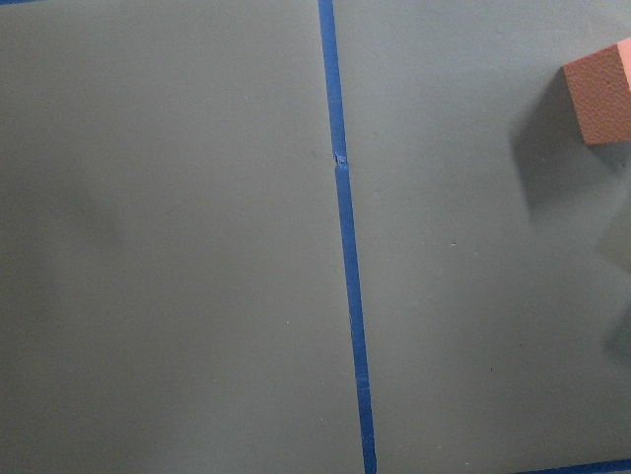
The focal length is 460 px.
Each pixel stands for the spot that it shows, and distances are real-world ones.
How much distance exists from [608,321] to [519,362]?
75 millimetres

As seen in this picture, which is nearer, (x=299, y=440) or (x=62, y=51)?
(x=62, y=51)

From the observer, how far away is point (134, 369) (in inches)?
13.41

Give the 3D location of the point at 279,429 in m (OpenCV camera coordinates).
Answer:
(-0.028, 0.144, 0.350)

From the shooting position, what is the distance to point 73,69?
0.31 metres

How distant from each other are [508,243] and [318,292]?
0.14 m

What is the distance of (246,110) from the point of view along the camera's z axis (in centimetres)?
32.1

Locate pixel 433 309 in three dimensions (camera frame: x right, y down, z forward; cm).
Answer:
(8.8, 5.2, 34.3)

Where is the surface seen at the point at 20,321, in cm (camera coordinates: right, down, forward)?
(-21.6, 6.0, 33.4)

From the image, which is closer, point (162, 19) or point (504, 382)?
point (162, 19)

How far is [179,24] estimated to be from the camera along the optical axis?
31.3 cm

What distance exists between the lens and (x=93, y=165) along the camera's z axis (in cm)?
32.2

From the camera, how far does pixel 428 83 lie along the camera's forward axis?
1.061 ft

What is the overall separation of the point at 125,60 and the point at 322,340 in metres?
0.24

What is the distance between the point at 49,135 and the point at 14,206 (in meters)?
0.06

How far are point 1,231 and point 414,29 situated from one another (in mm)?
325

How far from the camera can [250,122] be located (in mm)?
323

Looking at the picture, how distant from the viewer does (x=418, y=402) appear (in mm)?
351

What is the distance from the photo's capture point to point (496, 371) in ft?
1.15

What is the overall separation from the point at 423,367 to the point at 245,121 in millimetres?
224
